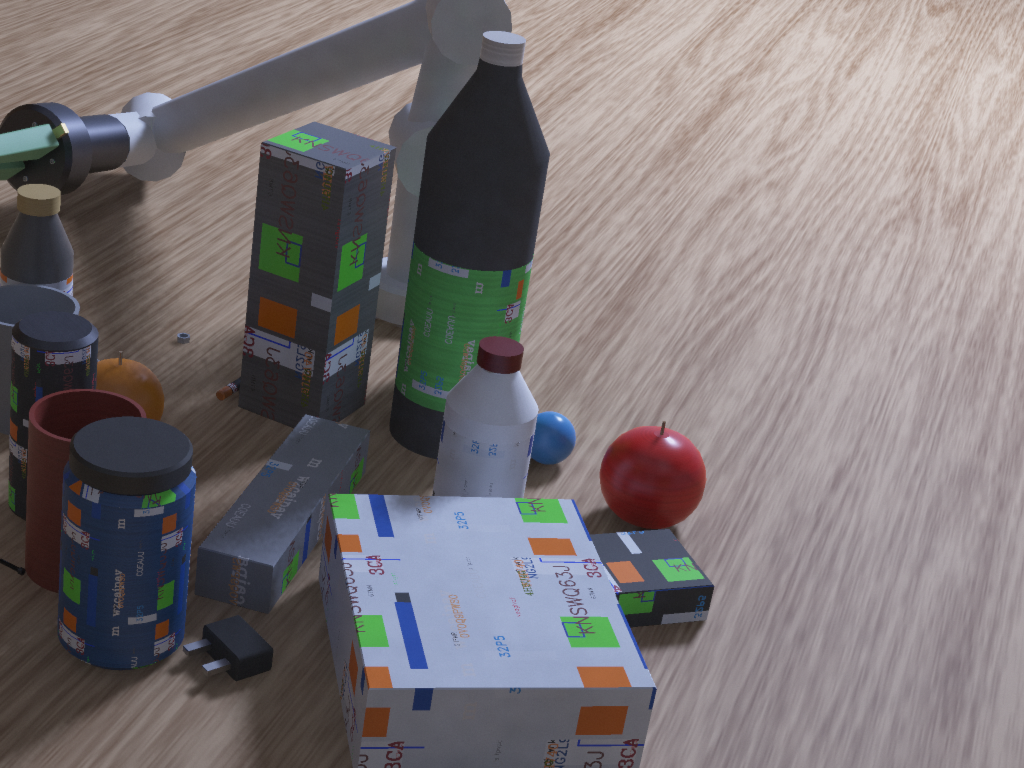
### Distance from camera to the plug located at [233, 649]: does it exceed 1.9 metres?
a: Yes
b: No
b

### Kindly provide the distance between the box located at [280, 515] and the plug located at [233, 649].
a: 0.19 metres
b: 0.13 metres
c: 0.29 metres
b

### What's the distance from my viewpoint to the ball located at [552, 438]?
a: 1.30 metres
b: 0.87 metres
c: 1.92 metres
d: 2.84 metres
a

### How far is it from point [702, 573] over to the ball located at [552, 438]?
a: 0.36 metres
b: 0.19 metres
b

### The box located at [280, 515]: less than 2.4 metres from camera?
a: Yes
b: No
a

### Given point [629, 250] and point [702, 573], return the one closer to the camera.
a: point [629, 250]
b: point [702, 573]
b

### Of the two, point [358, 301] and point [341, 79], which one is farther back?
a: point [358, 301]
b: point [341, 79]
b

